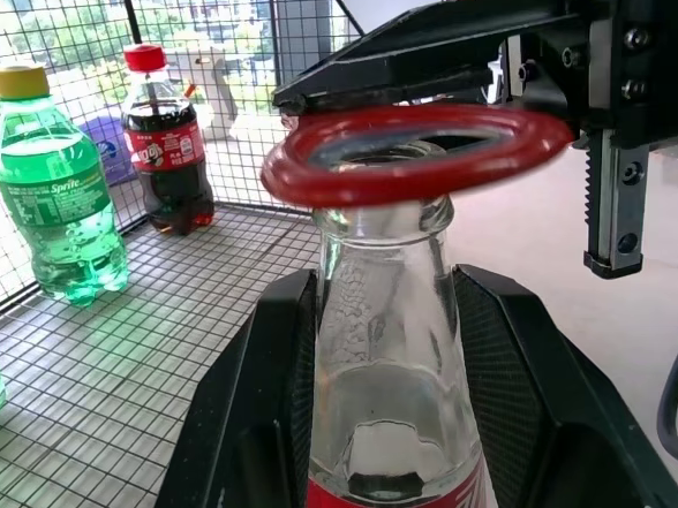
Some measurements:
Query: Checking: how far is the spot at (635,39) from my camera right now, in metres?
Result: 0.094 metres
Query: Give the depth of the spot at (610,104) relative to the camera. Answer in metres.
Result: 0.099 metres
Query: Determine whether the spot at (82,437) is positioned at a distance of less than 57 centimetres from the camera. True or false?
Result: True
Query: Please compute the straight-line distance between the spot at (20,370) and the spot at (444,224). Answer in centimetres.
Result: 29.2 centimetres
